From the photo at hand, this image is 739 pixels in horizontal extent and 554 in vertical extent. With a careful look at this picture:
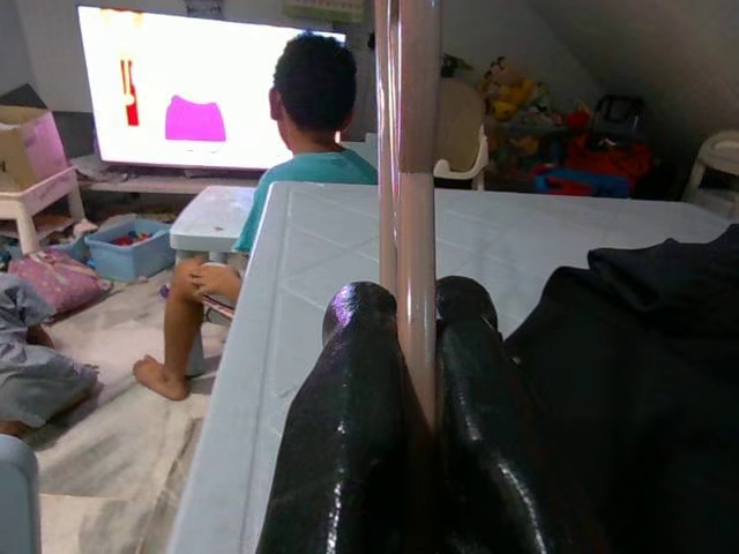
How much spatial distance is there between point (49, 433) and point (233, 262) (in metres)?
0.608

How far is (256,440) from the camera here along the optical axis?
0.236 metres

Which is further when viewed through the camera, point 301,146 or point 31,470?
point 301,146

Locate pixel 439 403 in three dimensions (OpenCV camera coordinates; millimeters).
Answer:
(10, 19, 69)

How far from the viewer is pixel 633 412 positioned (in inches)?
7.67

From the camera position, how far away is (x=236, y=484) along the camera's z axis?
0.212 meters

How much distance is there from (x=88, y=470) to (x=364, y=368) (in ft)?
4.110

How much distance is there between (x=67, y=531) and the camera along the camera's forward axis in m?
0.928

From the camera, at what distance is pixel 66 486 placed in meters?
1.013

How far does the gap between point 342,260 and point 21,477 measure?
300 millimetres

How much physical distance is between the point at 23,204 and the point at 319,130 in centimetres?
124.0

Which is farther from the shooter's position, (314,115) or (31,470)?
(314,115)

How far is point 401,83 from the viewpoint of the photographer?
3.16 inches

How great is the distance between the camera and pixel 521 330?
0.887 feet

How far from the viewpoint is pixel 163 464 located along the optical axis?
1088 mm

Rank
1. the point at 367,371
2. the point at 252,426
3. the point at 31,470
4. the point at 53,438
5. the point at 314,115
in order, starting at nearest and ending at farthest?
1. the point at 367,371
2. the point at 252,426
3. the point at 31,470
4. the point at 314,115
5. the point at 53,438

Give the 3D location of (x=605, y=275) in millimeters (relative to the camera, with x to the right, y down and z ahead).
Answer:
(170, 1, 341)
